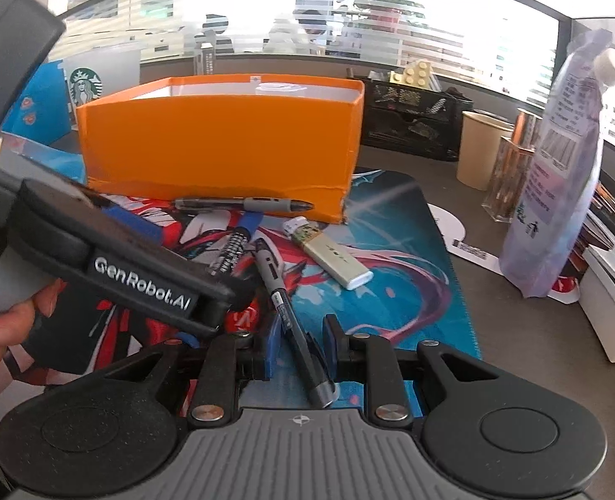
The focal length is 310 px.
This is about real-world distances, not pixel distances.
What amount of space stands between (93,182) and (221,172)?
173 millimetres

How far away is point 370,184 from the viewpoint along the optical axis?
0.341m

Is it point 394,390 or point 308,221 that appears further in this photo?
point 308,221

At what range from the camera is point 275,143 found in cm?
23.1

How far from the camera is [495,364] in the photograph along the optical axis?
0.157 m

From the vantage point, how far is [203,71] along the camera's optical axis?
48.5 cm

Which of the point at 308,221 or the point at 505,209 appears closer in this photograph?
the point at 308,221

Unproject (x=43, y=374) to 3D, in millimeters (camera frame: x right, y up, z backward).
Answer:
(-153, -74, -123)

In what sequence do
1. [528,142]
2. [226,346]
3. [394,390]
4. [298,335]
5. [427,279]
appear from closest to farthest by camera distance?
1. [394,390]
2. [226,346]
3. [298,335]
4. [427,279]
5. [528,142]

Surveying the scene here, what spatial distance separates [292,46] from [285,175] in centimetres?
41.2

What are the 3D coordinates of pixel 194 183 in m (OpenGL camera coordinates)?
(-0.102, 0.060, -0.265)

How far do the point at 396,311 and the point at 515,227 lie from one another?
13.4 cm

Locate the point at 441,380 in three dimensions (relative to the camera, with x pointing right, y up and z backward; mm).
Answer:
(33, -32, -66)

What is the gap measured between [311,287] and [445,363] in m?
0.135

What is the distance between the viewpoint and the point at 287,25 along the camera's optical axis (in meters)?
0.478

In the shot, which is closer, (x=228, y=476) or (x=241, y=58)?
(x=228, y=476)

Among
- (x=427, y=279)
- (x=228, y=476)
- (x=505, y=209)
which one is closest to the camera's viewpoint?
(x=228, y=476)

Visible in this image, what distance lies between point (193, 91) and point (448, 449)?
0.485 meters

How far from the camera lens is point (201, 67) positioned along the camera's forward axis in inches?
19.05

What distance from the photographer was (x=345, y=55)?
49.3cm

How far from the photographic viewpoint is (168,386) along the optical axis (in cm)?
6.7

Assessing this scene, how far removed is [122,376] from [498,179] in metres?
0.368

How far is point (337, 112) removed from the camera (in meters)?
0.210
